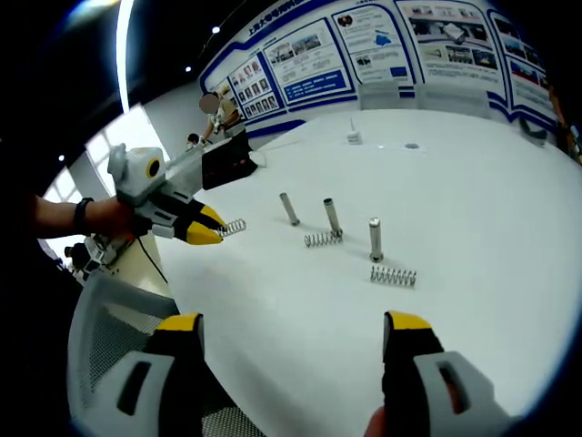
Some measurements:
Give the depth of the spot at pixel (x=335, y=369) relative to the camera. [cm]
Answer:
Estimated at 13.4 cm.
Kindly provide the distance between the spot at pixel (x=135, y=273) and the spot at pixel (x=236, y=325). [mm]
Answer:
approx 2929 mm
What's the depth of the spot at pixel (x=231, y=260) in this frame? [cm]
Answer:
Depth: 30.2 cm.
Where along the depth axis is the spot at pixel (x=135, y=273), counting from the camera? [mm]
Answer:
It's 1998 mm away.
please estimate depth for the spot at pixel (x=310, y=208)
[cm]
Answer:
It's about 33.7 cm away.
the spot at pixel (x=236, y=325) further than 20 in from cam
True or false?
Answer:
false
